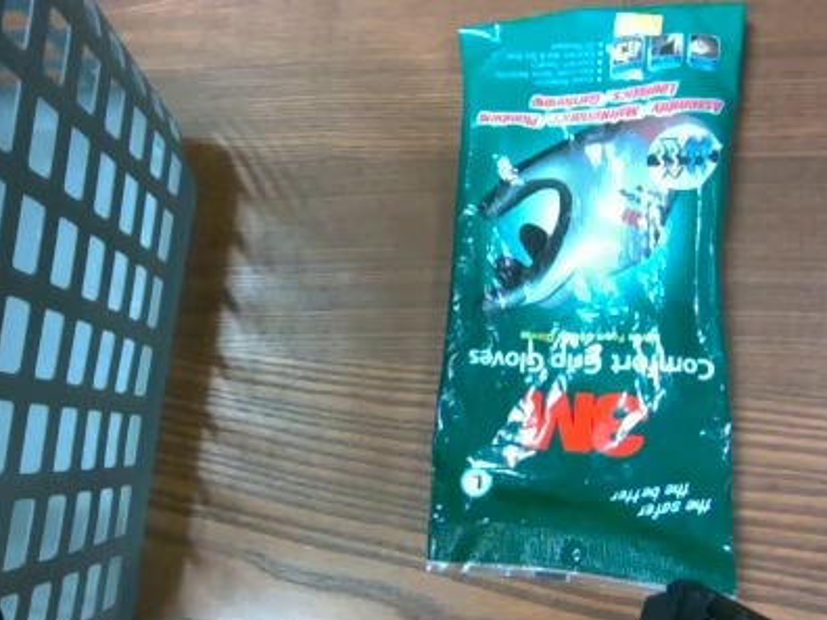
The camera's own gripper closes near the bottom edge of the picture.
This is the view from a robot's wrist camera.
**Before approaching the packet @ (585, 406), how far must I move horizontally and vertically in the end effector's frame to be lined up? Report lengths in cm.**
right: 12.4, then down: 8.6

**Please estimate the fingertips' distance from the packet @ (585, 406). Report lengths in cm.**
26.8

